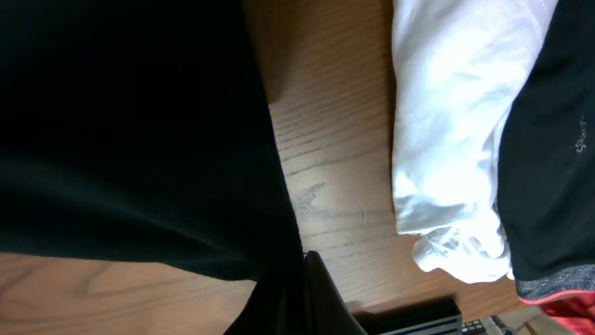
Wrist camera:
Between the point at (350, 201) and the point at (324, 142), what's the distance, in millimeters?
62
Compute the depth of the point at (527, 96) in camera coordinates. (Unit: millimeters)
183
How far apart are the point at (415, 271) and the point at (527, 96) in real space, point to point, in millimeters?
200
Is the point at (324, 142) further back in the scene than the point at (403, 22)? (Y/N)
Y
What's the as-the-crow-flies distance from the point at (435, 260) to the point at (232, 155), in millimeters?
176
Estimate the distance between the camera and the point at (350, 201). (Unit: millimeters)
260
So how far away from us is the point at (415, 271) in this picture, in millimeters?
312
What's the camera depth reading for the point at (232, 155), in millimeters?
205
